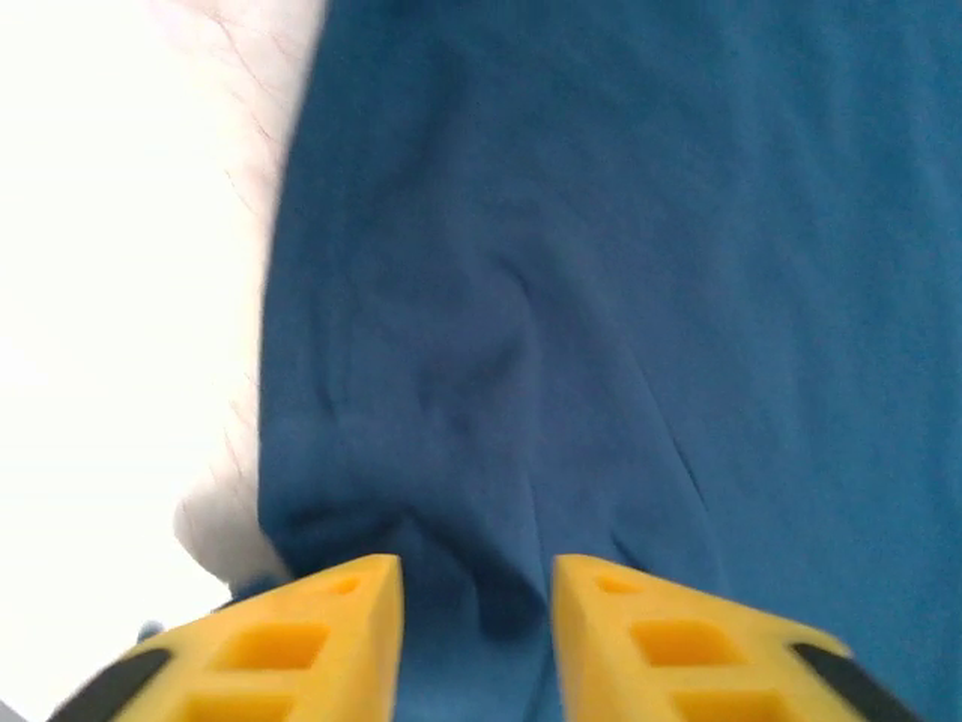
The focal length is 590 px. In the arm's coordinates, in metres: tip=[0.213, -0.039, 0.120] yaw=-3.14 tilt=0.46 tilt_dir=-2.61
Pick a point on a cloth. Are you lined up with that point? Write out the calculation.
Cloth: pixel (612, 297)
Spot straight below the gripper: (346, 408)
Error right in the image ≈ 0.095 m
Error up in the image ≈ 0.031 m
Image right, in the arm's axes = (cos(yaw), sin(yaw)) = (cos(-3.14), sin(-3.14)) = (-1.000, -0.002)
Image up, in the arm's axes = (-sin(yaw), cos(yaw)) = (0.002, -1.000)
Move = error right × image right + error up × image up = 0.095 × (-1.000, -0.002) + 0.031 × (0.002, -1.000) = (-0.095, -0.031) m
New position = tip + move = (0.213, -0.039) + (-0.095, -0.031) = (0.118, -0.070) m
Length of the move = √((-0.095)² + (-0.031)²) = 0.100 m
Lined up (within 0.02 m)? 0.100 ≥ 0.02, so no
